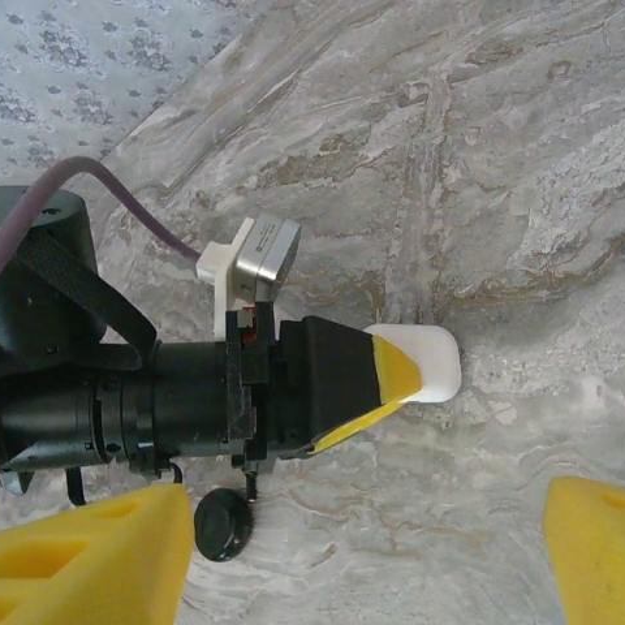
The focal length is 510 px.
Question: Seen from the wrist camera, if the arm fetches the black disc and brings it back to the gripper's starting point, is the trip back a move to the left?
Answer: no

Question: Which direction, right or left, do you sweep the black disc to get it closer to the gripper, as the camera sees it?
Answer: right

